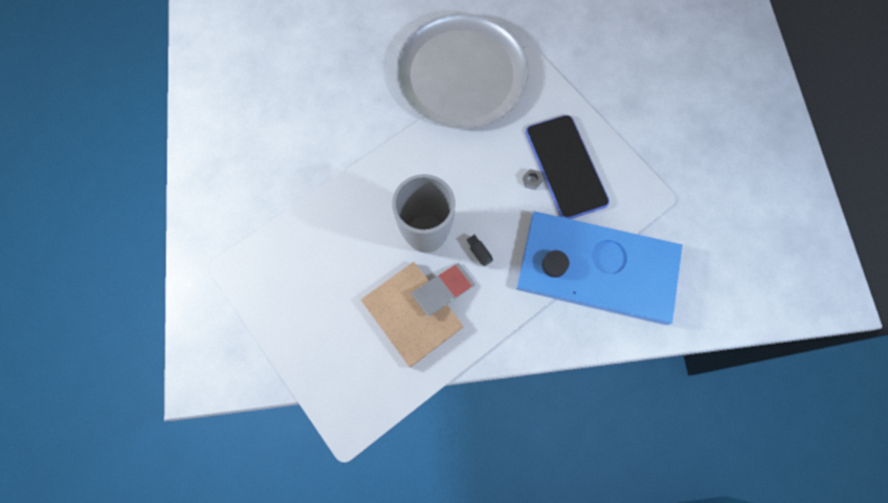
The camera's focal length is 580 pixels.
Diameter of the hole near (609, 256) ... 2.0 inches
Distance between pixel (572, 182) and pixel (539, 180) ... 1.9 inches
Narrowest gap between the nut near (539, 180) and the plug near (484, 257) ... 4.3 inches
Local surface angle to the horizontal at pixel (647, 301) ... 0 deg
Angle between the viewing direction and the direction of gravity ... 17 deg
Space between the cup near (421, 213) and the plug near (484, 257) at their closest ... 1.1 inches
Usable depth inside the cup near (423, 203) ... 4.5 inches
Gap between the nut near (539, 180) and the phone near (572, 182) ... 0.2 inches
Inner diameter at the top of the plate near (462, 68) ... 8.0 inches
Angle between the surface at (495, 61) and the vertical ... 90 deg
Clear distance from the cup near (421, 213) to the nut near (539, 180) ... 5.2 inches
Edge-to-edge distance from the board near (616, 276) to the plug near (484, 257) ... 1.6 inches
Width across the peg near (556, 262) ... 1.4 inches
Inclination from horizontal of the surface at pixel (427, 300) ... 15 deg
